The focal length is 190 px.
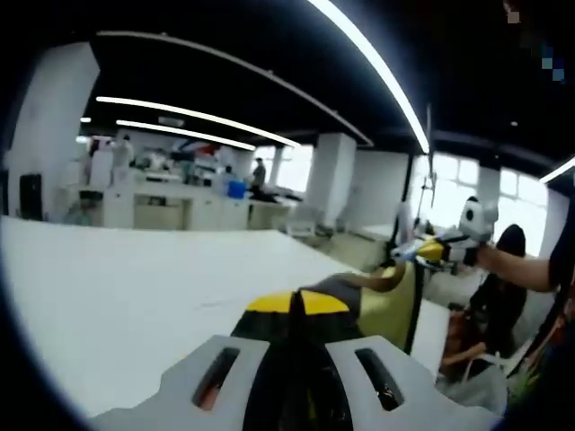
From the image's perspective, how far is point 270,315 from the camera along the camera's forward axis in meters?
0.081

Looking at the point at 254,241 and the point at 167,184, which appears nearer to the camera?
the point at 254,241

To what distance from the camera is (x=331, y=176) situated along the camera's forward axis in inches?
166.73

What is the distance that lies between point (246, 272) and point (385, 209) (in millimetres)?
4317

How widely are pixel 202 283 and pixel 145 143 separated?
602.7 centimetres

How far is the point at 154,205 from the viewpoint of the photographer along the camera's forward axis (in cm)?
366.9

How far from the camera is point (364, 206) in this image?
4.627 m

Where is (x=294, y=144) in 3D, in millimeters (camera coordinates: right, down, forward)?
(-25, -2005, 5451)

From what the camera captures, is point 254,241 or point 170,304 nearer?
point 170,304

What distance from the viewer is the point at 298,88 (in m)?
2.564

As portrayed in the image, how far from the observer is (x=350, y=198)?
16.083 feet

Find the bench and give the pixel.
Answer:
(135,296)

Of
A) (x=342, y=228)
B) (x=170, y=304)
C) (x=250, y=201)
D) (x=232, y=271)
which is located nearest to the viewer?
(x=170, y=304)

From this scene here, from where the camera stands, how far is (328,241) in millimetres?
3906

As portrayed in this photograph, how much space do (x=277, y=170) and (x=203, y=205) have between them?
3899mm

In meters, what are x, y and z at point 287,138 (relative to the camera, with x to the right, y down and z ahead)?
(-0.212, -2.167, 5.411)

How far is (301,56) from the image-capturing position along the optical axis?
1969 millimetres

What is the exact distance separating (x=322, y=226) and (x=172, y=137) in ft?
16.975
